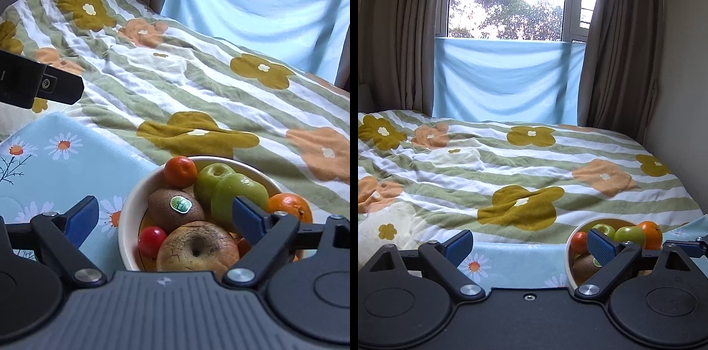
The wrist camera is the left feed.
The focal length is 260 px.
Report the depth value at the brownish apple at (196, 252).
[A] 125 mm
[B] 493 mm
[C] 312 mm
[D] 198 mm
D
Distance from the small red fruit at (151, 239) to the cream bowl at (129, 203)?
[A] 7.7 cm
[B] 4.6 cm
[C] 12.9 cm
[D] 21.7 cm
B
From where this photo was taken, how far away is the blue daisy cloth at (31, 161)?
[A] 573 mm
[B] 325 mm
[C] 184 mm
B
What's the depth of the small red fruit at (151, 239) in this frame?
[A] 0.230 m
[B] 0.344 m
A
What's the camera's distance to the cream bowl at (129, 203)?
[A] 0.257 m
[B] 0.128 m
A
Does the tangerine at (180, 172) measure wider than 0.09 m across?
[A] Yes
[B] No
B
